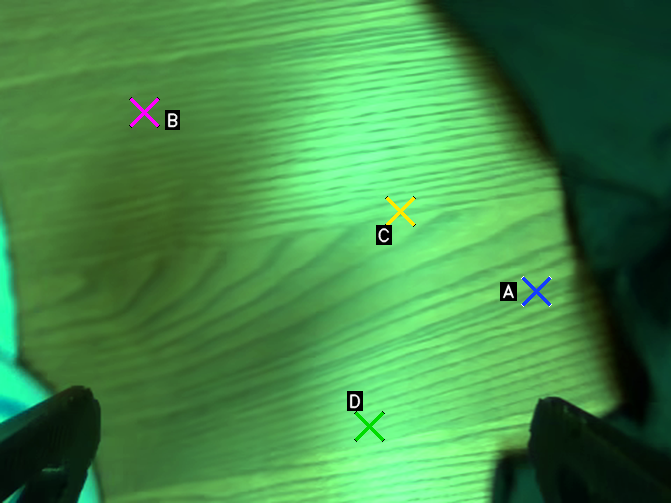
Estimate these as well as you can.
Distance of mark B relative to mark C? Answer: Around 131 millimeters.
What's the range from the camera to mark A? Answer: Around 244 millimeters.
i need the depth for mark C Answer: Around 228 millimeters.
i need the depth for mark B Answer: Around 207 millimeters.
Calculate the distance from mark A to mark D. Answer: Around 115 millimeters.
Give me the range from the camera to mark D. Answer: Around 245 millimeters.
